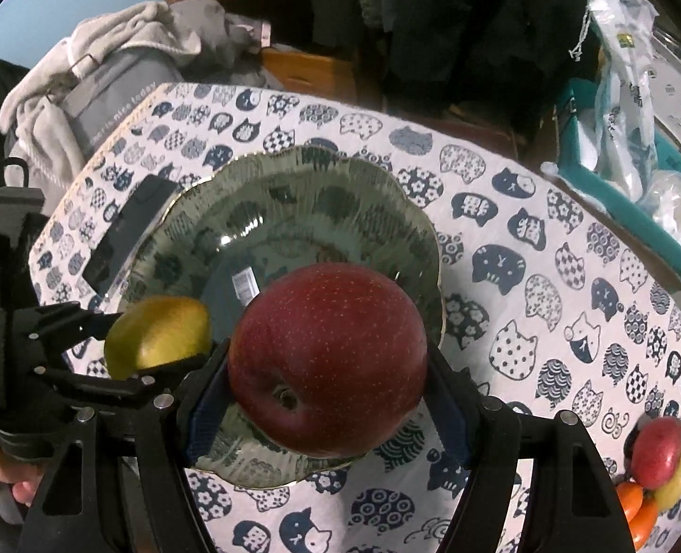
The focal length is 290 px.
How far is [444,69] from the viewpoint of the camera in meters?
0.350

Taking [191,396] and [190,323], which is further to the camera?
[190,323]

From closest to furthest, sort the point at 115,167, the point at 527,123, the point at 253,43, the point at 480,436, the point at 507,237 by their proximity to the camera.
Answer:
1. the point at 480,436
2. the point at 507,237
3. the point at 115,167
4. the point at 527,123
5. the point at 253,43

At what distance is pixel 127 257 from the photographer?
0.843 ft

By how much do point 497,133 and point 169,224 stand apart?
66.5 cm

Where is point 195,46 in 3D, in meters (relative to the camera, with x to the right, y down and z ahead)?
(-0.292, -0.474, 0.403)

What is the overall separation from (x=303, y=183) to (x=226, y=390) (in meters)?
0.212

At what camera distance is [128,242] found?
264 millimetres

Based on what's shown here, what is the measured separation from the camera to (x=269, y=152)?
283 mm

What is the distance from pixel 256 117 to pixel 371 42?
1.004 feet

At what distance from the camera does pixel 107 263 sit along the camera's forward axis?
259 mm

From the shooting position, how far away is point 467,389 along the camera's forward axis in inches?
3.09

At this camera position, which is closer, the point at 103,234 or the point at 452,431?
the point at 452,431

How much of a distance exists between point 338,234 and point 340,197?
0.035m

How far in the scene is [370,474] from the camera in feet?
0.486

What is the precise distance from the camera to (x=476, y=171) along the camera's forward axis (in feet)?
0.744

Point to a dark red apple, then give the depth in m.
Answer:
(328,359), 0.071 m

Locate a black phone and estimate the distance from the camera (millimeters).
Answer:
(128, 234), 269 millimeters

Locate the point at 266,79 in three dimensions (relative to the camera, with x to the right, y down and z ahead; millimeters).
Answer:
(-213, -582, 696)

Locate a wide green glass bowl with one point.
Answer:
(293, 191)
